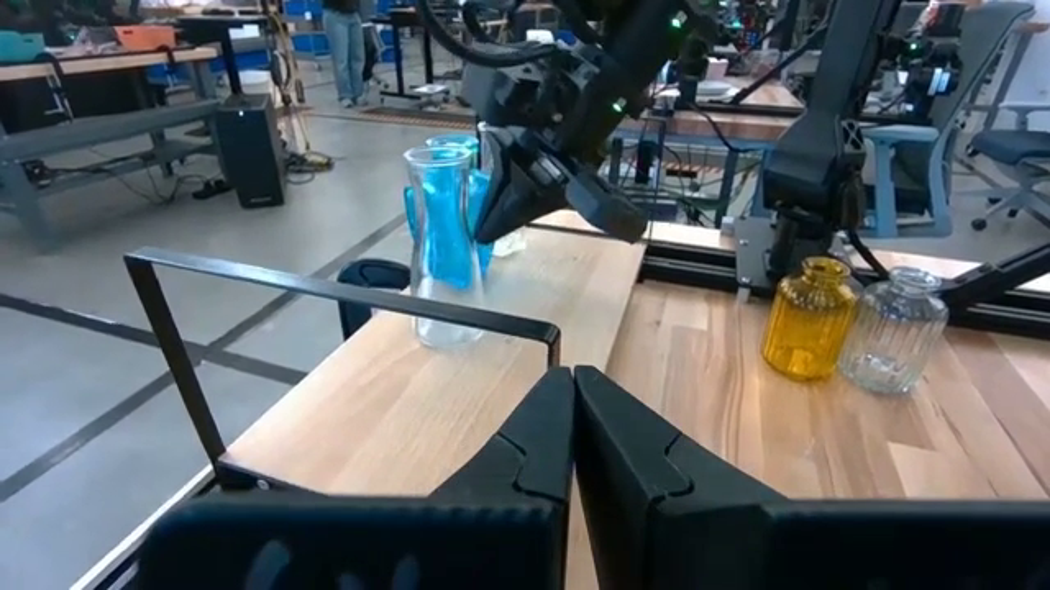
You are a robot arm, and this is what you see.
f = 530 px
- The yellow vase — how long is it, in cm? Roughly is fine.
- Roughly 10 cm at its longest.
